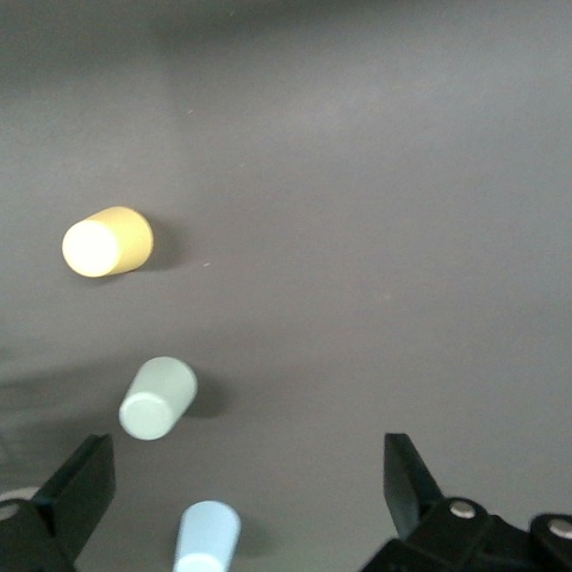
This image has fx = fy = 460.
<question>With image rows numbered from the top starting at zero, is the row number of the yellow cup @ column 107, row 242 smaller than that of the grey-green cup @ column 156, row 398?</question>
<answer>yes</answer>
<question>If I put my fingers on the right side of the yellow cup @ column 107, row 242, from the camera's view, are they between the yellow cup @ column 107, row 242 and the blue cup @ column 209, row 536?</question>
<answer>yes</answer>
<question>Would swinging the camera right bring the yellow cup @ column 107, row 242 closer to the middle of the image?</question>
<answer>no</answer>
